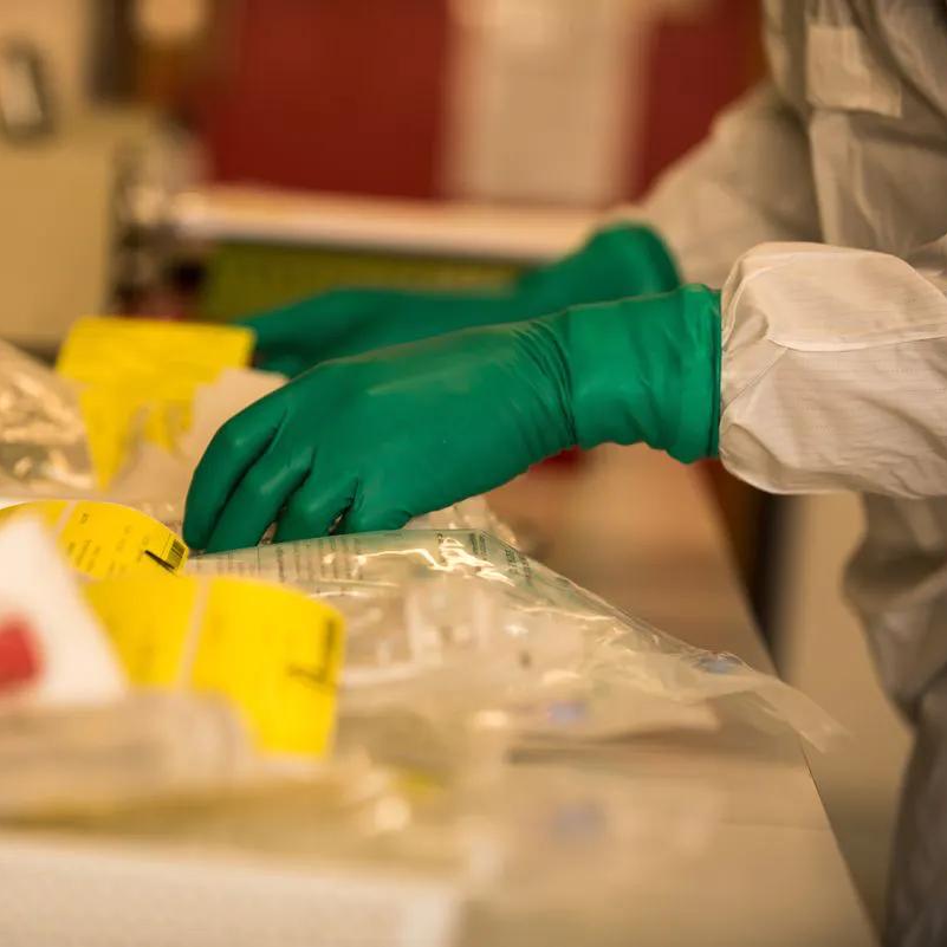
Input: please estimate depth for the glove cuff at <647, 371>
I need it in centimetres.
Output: about 86.8 cm
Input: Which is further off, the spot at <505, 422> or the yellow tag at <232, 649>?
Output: the spot at <505, 422>
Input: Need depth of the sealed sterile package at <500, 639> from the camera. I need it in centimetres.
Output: about 73.6 cm
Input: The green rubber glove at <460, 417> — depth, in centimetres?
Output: about 86.2 cm
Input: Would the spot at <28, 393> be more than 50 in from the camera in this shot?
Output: no
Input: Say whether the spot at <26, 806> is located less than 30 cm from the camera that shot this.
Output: no
